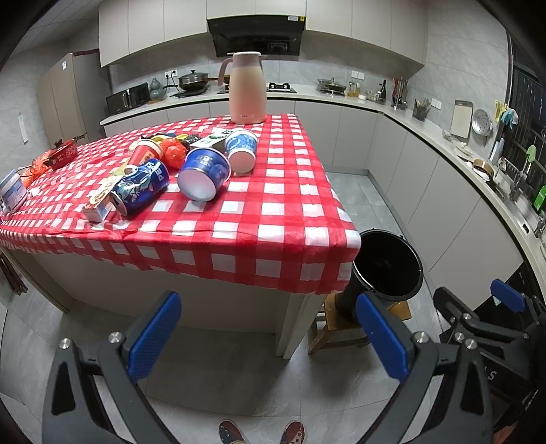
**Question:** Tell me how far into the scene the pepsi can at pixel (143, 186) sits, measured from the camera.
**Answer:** It's about 30.2 centimeters away.

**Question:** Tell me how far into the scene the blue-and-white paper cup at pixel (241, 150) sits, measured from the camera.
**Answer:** It's about 36.3 centimeters away.

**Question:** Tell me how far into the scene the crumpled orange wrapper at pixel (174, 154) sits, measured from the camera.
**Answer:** It's about 38.5 centimeters away.

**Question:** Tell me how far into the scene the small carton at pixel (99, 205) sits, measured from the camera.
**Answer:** It's about 29.1 centimeters away.

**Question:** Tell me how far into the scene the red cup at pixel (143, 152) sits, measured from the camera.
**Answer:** It's about 36.6 centimeters away.

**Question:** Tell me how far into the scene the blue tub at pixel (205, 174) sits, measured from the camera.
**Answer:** It's about 28.8 centimeters away.

